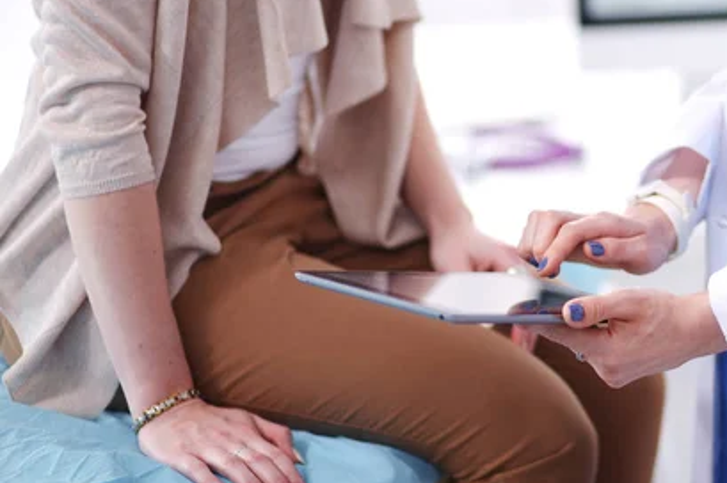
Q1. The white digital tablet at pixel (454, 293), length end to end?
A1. 0.22 m

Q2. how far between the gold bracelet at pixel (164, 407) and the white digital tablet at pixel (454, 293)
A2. 0.27 m

